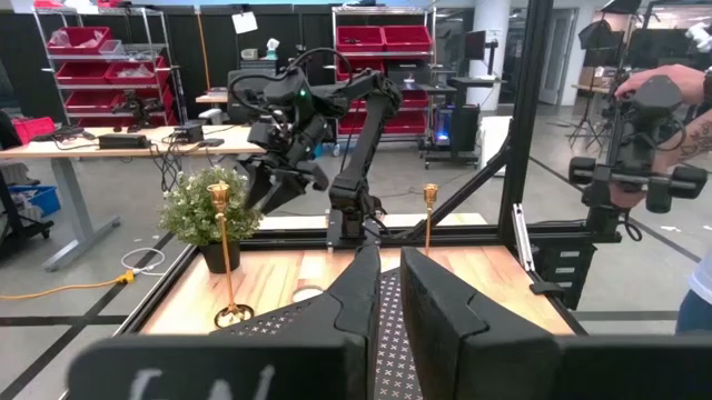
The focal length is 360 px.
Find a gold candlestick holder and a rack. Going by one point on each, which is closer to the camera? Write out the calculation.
Gold candlestick holder: at (236, 312), depth: about 63.4 cm
Rack: at (147, 53), depth: about 400.3 cm
Comparison: 63.4 < 400.3
Answer: gold candlestick holder
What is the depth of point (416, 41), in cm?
436.7
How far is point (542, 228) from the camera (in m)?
0.900
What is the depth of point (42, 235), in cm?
281.0
